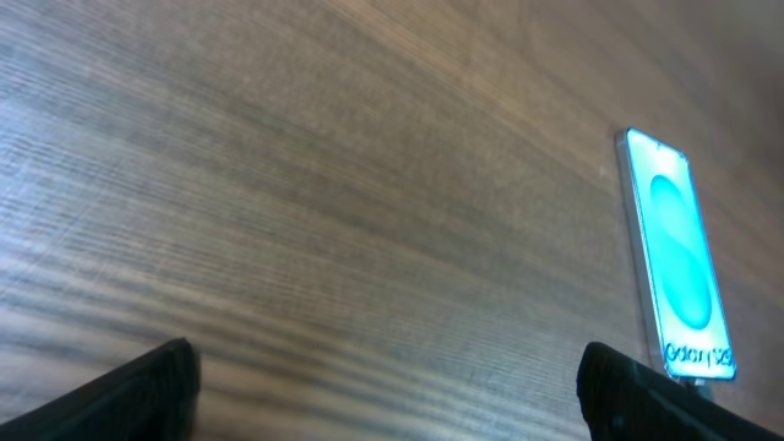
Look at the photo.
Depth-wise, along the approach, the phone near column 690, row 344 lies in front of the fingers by 9.0 cm.
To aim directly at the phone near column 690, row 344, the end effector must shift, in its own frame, down.
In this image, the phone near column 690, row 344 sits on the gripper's right.
